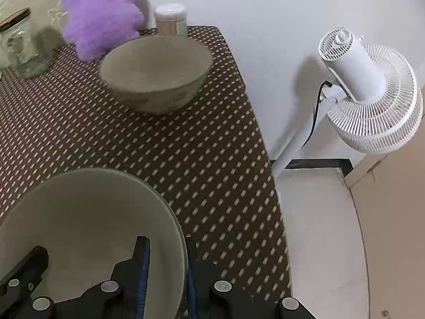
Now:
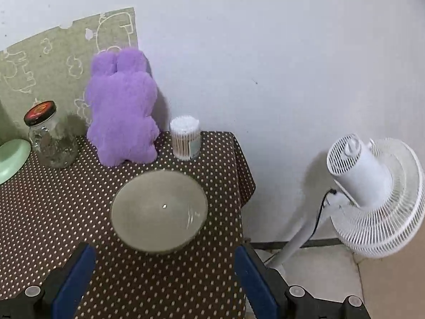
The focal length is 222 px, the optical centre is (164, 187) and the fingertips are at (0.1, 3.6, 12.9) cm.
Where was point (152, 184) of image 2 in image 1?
[146, 42]
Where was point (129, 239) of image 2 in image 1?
[128, 84]
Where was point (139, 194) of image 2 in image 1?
[133, 50]
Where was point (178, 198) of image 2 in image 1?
[178, 48]
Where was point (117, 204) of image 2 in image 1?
[108, 61]
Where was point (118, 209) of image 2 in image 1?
[110, 64]
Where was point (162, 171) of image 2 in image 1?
[154, 36]
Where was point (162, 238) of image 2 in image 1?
[166, 77]
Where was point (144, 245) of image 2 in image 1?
[148, 85]
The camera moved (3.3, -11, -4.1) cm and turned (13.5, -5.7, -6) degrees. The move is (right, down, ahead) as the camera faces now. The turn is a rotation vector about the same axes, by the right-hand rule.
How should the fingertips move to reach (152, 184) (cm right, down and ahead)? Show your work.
Match in image 1: (146, 42)
Lens distortion: too large to triangulate
Depth ≈ 31.9 cm
Right of the camera = (x - centre x) * depth / focal length = (152 - 164) * 31.9 / 222 = -1.7 cm
Down from the camera = (y - centre y) * depth / focal length = (184 - 187) * 31.9 / 222 = -0.4 cm
Offset = (right, down, depth) - fingertips = (-1.7, -0.4, 31.9) - (0.1, 3.6, 12.9) = (-1.8, -4.0, 19.0) cm
If I closed now, would that point be between the fingertips? no
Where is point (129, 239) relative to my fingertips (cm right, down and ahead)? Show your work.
Match in image 1: (128, 84)
Lens distortion: too large to triangulate
Depth ≈ 25.7 cm
Right of the camera ≈ -4.1 cm
Down from the camera ≈ 6.2 cm
Offset = (right, down, depth) - fingertips = (-4.1, 6.2, 25.7) - (0.1, 3.6, 12.9) = (-4.2, 2.6, 12.8) cm
If I closed now, would that point be between the fingertips? no
